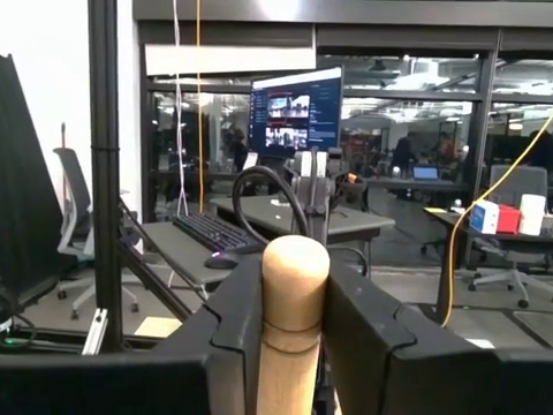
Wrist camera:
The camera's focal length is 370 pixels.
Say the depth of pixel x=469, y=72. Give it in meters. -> I'd say 3.663 m.
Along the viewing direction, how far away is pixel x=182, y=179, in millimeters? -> 3667 mm or so.
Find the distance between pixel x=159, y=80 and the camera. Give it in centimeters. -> Somewhere near 366.3 cm.
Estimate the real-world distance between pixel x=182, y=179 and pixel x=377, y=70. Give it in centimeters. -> ~220.2 cm
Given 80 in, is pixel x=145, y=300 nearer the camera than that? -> no
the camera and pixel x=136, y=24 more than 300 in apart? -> no
